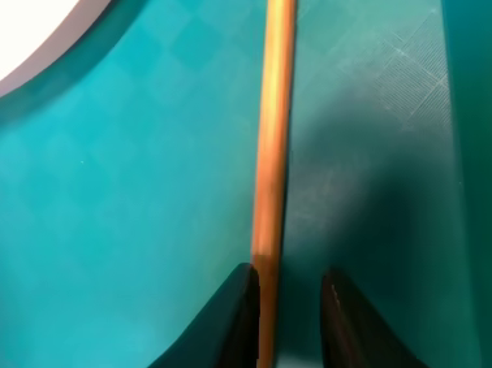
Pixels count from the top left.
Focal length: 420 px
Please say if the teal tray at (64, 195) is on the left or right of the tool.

Left

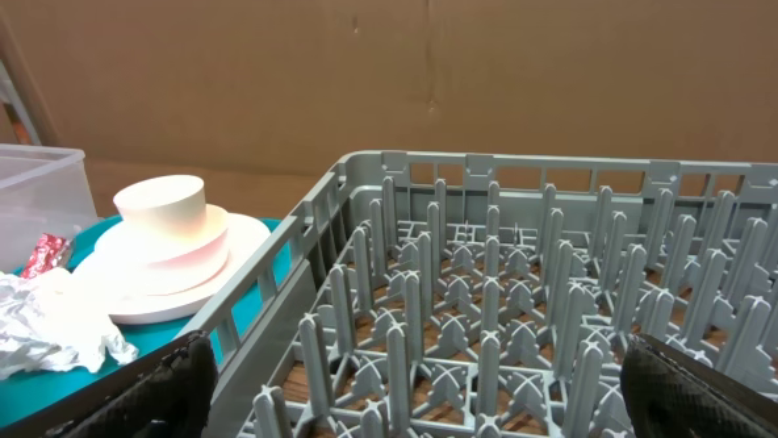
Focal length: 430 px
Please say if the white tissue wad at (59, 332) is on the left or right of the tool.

Left

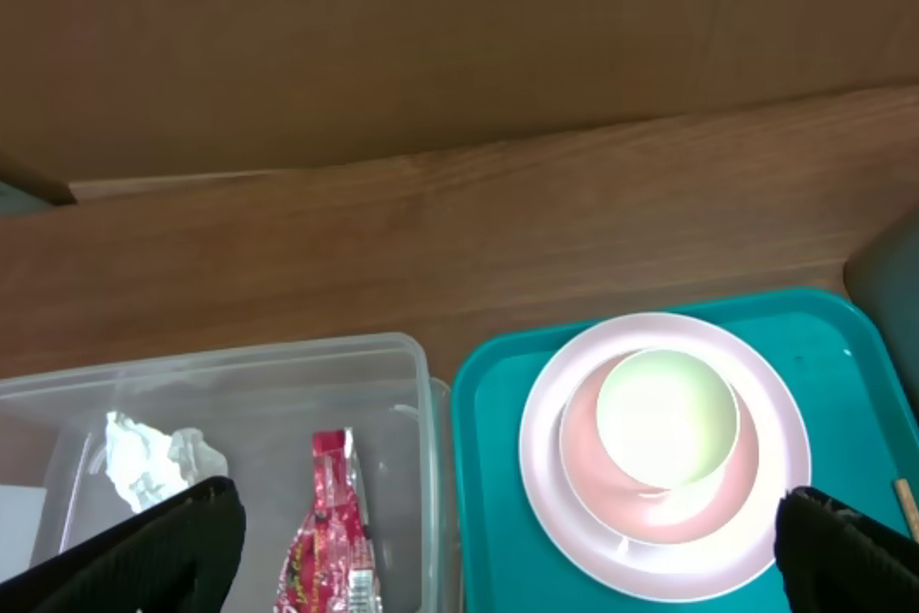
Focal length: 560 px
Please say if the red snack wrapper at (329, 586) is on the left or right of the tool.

Left

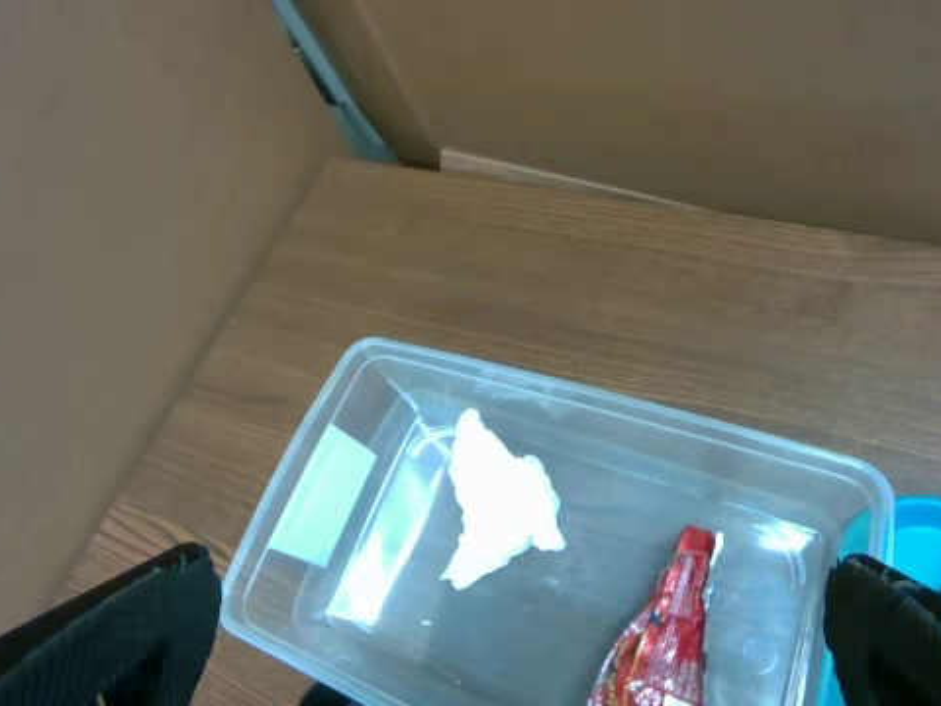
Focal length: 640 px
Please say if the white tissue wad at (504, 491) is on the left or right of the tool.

Left

